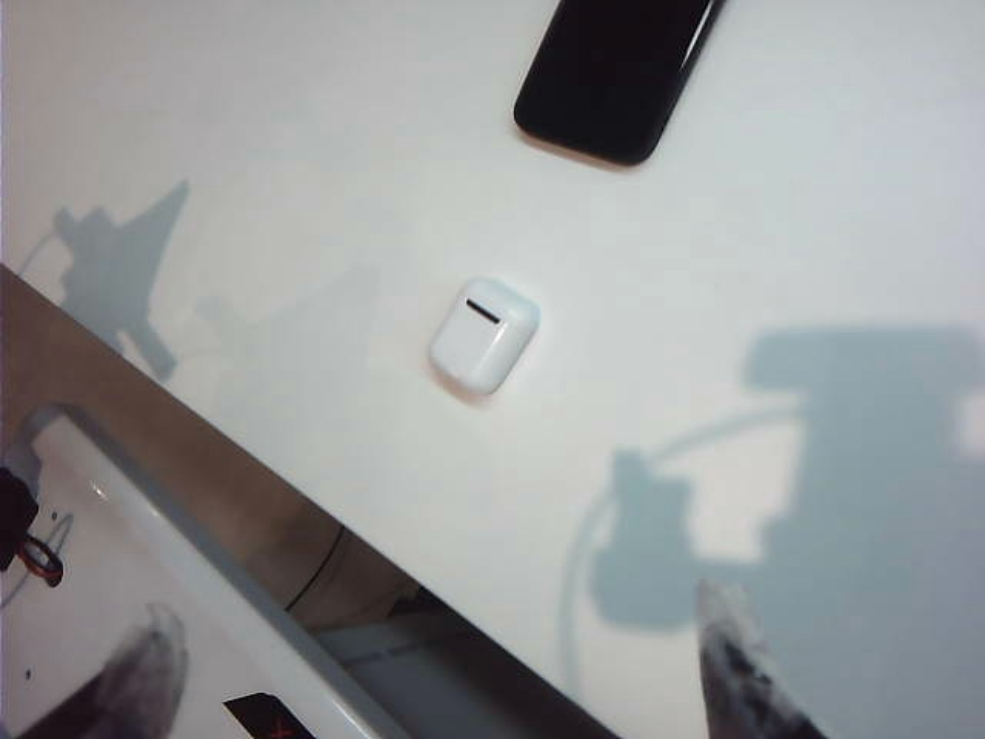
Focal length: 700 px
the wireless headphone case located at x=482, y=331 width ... 44 millimetres
